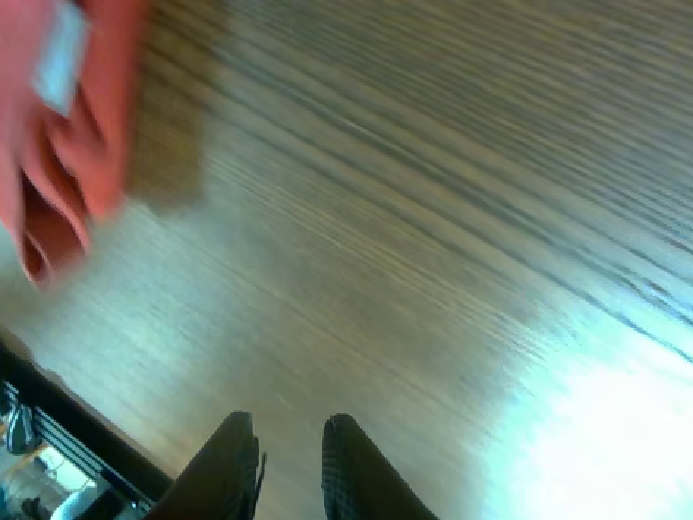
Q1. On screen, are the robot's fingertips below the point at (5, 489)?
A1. no

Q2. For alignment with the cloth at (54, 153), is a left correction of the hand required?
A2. yes

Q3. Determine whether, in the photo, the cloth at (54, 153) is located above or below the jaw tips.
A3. above

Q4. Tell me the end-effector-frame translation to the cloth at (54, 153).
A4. left 0.106 m, then up 0.027 m, then forward 0.142 m

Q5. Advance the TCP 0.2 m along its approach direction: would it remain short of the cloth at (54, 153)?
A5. no

